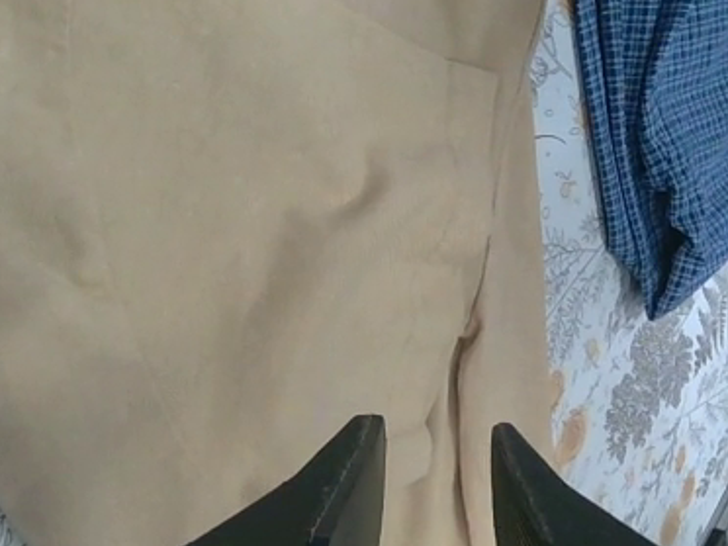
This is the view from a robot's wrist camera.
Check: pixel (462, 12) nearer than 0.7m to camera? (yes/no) yes
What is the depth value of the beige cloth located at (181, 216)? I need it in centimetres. roughly 23.3cm
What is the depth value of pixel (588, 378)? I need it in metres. roughly 0.433m
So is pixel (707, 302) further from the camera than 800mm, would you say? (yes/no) no
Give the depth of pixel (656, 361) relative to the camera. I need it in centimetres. roughly 50.4cm
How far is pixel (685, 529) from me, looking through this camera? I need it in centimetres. roughly 58.0cm
